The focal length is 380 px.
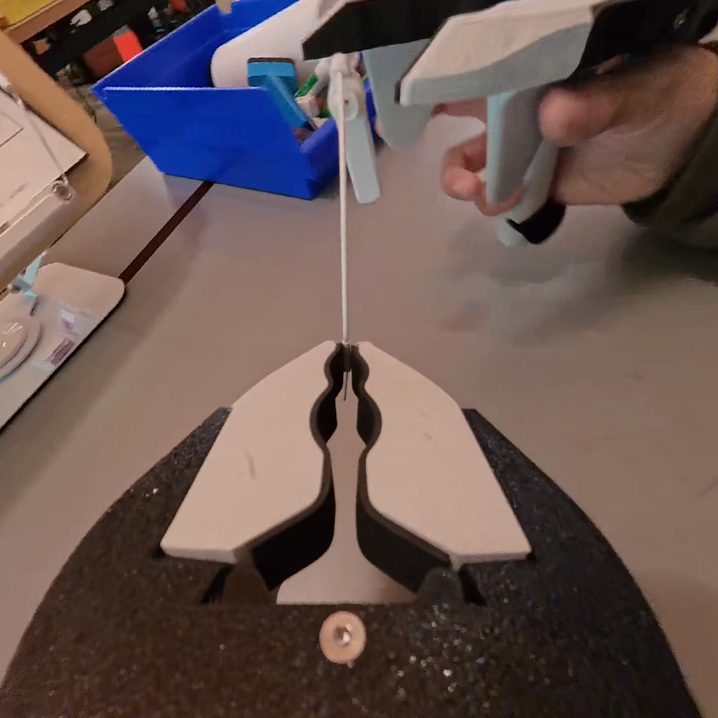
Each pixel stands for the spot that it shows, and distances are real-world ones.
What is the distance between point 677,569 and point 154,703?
19.9cm

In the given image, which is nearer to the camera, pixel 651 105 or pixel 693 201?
pixel 651 105

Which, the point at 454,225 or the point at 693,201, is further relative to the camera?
the point at 454,225

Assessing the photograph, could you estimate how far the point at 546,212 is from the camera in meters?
0.220

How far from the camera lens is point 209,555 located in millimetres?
60

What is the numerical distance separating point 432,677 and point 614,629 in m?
0.029

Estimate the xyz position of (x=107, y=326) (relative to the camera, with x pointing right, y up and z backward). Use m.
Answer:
(-0.232, 0.029, -0.341)

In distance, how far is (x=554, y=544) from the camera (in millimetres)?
64

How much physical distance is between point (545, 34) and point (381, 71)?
0.083 metres

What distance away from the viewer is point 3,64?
0.270 metres

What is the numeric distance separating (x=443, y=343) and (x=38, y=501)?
0.295 m

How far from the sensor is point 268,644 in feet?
0.151

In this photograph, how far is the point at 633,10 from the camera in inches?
4.63

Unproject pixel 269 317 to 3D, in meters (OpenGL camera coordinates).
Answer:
(-0.072, 0.032, -0.299)

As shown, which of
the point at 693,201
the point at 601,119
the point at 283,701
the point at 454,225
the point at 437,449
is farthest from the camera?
the point at 454,225

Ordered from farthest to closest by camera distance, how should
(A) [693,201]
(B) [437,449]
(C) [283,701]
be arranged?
(A) [693,201] → (B) [437,449] → (C) [283,701]

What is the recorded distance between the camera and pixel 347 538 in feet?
0.627

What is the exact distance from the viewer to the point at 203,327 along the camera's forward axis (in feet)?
1.019

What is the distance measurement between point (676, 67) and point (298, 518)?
0.735 feet

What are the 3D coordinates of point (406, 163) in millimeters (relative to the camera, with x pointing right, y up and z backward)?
(45, 188, -379)

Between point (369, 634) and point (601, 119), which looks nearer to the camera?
point (369, 634)

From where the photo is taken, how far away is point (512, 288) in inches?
10.30

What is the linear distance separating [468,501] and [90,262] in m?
0.486
